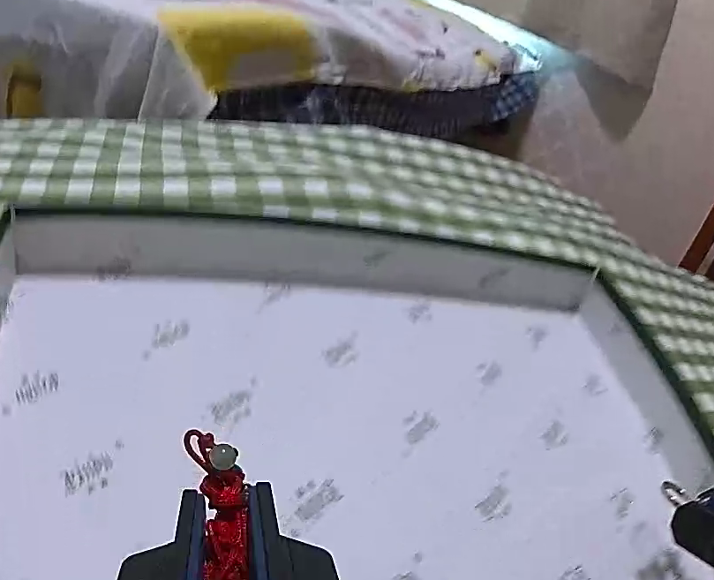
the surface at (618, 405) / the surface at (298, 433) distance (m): 0.191
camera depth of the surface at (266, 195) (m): 0.321
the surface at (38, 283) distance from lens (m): 0.210
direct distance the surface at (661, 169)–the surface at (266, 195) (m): 1.626
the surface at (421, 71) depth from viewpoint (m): 0.917
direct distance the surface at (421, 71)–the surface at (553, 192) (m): 0.449
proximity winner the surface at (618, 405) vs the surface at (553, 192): surface at (618, 405)
